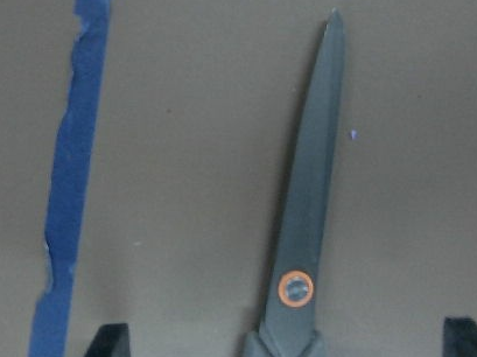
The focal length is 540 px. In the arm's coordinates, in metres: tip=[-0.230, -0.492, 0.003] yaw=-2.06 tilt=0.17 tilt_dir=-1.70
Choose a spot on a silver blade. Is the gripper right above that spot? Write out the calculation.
Silver blade: at (285, 329)
Spot straight below the gripper: (283, 333)
Gap right in the picture ≈ 0.000 m
Gap up in the picture ≈ 0.001 m
Picture right, in the arm's axes = (cos(yaw), sin(yaw)) = (cos(-2.06), sin(-2.06)) = (-0.470, -0.883)
Picture up, in the arm's axes = (-sin(yaw), cos(yaw)) = (0.883, -0.470)
Move = gap right * picture right + gap up * picture up = 0.000 * (-0.470, -0.883) + 0.001 * (0.883, -0.470) = (0.001, 0.000) m
New position = tip + move = (-0.230, -0.492) + (0.001, 0.000) = (-0.229, -0.492) m
Length of the move = sqrt(0.001^2 + 0.000^2) = 0.001 m
Lined up (within 0.02 m)? 0.001 < 0.02, so yes
